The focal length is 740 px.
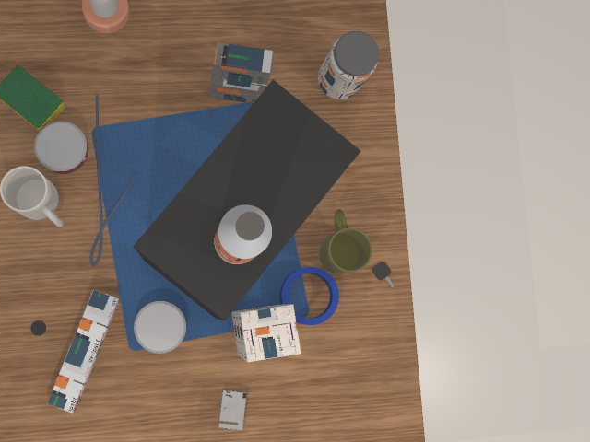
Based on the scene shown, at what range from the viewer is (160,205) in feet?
4.13

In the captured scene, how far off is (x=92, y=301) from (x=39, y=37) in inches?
18.39

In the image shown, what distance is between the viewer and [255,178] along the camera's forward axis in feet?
3.22

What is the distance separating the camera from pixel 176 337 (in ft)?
3.95

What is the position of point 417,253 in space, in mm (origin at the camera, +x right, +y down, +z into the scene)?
(341, 92, 2101)

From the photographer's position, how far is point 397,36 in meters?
2.17

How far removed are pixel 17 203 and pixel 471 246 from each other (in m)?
1.32

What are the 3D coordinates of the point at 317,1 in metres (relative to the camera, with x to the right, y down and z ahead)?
(0.040, -0.396, 1.344)

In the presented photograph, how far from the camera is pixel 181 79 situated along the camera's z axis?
1290 mm

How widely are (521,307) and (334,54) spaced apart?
120.6cm

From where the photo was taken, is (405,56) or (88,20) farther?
(405,56)

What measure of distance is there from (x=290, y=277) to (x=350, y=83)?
33.8 centimetres

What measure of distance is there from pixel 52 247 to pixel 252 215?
0.57m

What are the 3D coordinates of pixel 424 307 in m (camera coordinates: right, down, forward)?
(0.359, 0.239, 2.087)

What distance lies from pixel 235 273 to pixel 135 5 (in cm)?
59.2

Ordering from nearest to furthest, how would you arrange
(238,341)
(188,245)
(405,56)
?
(188,245) → (238,341) → (405,56)

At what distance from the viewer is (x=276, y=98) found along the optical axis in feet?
3.27

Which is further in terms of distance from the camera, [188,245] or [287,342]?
[287,342]

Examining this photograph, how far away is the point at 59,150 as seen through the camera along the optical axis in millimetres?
1210

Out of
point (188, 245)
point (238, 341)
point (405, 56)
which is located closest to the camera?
point (188, 245)

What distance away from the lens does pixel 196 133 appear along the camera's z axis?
4.209 ft

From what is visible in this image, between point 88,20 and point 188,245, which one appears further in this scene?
point 88,20

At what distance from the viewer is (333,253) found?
4.234 ft
